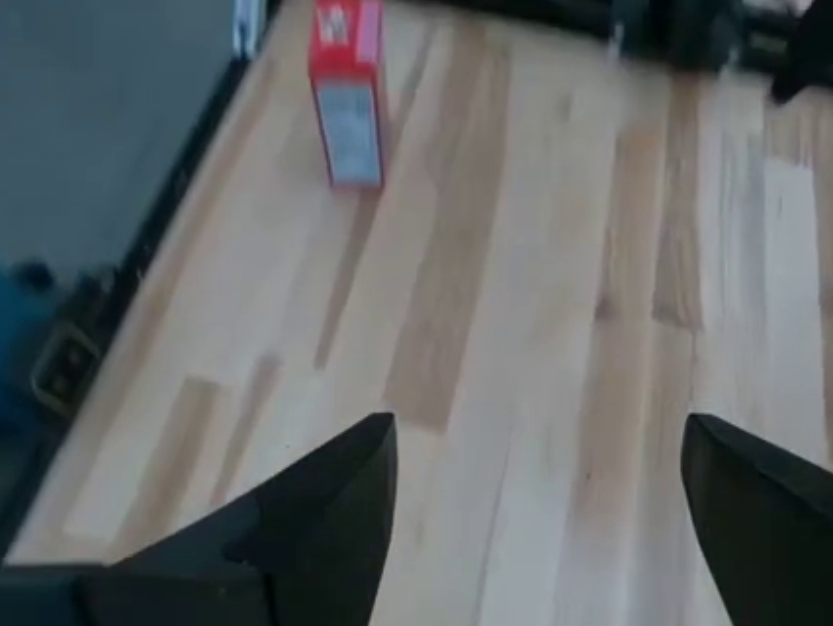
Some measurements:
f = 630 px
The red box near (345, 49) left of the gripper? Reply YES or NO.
YES
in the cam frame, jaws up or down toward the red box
To face the red box head-on, the arm should shift in its camera frame up.
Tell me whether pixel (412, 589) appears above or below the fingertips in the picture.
In the picture, pixel (412, 589) is below the fingertips.
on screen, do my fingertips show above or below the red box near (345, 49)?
In the image, the fingertips are below the red box near (345, 49).
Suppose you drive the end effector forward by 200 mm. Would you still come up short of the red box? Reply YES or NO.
YES
